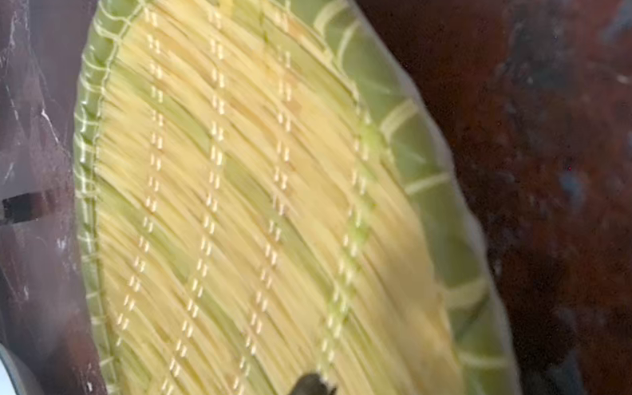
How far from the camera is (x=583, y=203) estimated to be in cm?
8.2

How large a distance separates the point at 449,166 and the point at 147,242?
139 millimetres

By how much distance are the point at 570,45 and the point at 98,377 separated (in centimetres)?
30.4

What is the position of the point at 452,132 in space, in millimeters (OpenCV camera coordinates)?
(26, -11, 100)

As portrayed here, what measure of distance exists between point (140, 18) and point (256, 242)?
6.6 centimetres

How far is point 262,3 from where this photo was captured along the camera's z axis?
11.0 centimetres

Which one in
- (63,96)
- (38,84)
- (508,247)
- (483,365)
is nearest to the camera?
(483,365)

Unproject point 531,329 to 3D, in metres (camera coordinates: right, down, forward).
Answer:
(0.039, 0.022, 0.096)

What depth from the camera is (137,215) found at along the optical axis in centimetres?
19.4

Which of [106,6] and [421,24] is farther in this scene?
[106,6]

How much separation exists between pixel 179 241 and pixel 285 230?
5.5cm

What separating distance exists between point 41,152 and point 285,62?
26.9 cm

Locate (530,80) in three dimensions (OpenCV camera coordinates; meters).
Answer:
(0.036, -0.018, 0.084)

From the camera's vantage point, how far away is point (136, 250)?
0.652ft

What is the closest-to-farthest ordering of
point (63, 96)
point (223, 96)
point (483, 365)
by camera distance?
point (483, 365)
point (223, 96)
point (63, 96)

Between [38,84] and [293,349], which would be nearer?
[293,349]

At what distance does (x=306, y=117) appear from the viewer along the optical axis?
114mm

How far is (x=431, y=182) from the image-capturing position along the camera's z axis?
0.253ft

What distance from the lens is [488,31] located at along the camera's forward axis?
0.088 metres

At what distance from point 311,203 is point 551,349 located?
0.183ft

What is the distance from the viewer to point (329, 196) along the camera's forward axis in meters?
0.115

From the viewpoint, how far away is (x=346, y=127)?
0.330 feet

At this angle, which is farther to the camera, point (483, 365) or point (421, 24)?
point (421, 24)
